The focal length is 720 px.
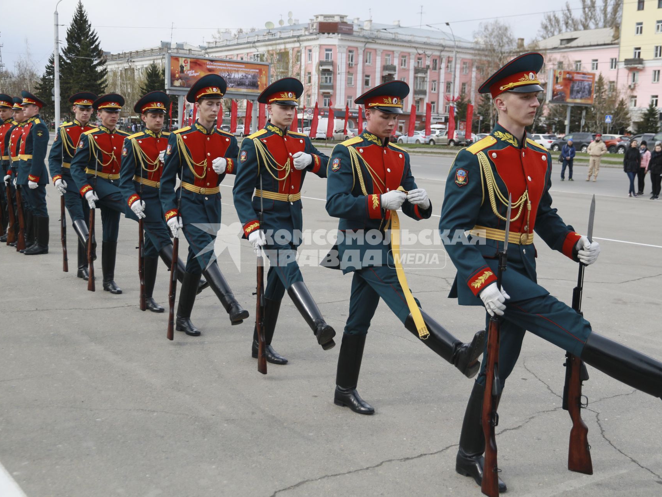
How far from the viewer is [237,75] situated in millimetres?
51432

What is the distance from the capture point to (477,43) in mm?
72630

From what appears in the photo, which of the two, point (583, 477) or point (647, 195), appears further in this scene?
point (647, 195)

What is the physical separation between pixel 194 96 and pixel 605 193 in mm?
17943

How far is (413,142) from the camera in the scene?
195ft

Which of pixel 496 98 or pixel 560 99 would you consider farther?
pixel 560 99

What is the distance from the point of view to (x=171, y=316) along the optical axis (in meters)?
6.12

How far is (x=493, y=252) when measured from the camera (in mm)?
3568

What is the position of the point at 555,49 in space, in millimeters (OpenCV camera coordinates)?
(24758, -21917, 79484)

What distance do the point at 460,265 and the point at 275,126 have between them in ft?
8.40

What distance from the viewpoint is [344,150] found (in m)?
4.45

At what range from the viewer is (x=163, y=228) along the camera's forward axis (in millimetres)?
6920

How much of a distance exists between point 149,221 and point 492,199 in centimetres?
422

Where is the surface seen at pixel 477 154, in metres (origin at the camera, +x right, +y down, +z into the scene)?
(0.72, -0.46, 3.56)

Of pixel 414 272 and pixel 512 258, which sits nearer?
pixel 512 258

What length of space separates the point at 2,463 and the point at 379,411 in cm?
218

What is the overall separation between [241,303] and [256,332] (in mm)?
2122

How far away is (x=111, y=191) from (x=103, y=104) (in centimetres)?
107

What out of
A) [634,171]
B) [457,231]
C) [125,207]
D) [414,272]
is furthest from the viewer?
[634,171]

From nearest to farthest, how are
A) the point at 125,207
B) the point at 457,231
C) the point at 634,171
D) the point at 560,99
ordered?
the point at 457,231
the point at 125,207
the point at 634,171
the point at 560,99

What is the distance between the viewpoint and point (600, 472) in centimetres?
379

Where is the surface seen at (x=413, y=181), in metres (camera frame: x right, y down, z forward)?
(0.55, -0.45, 4.84)

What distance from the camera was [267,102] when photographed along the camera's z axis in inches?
219
